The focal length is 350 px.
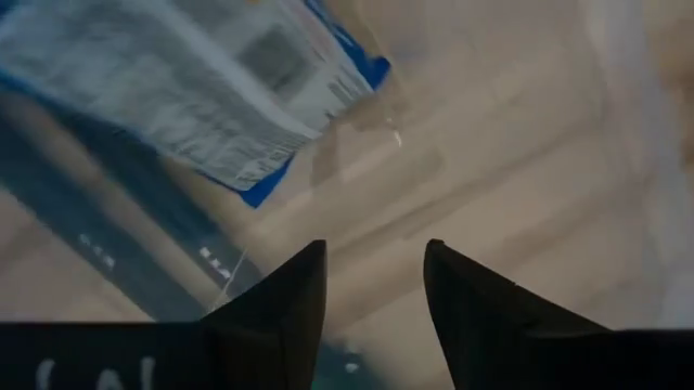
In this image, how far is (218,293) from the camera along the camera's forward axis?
0.847 feet

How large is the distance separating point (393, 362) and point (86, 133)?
0.914 ft

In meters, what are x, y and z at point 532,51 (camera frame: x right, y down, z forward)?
(0.111, -0.089, 0.211)

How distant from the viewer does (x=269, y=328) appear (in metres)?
0.058

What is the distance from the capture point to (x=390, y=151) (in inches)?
8.94

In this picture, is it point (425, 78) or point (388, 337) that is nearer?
point (425, 78)

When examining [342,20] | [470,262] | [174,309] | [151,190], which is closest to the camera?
[470,262]

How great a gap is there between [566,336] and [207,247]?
0.769 feet

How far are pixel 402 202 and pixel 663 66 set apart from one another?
0.184 m

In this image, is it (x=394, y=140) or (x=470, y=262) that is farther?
(x=394, y=140)

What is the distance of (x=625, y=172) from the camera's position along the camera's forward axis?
0.245 m

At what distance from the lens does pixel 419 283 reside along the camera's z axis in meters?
0.268

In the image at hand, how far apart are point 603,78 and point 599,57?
0.044 feet

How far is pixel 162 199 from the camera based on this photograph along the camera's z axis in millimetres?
229

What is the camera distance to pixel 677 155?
0.243m

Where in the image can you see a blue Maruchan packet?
(218, 99)

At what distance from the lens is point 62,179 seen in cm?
21.9

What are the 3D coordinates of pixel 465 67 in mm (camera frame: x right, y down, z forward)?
(70, -79, 212)
